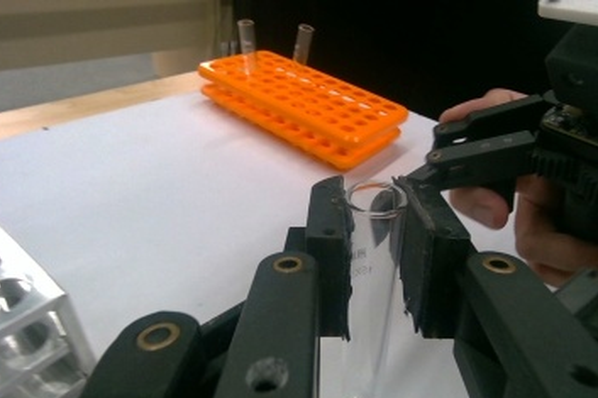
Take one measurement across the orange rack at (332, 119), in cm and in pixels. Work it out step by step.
Real size ≈ 24.9 cm
Edges: (202, 64), (386, 144)
Apparent size = √((386 − 202)² + (144 − 64)²) = 201 px
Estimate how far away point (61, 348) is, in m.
0.165
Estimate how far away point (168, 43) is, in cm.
161.4
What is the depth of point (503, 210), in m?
0.177
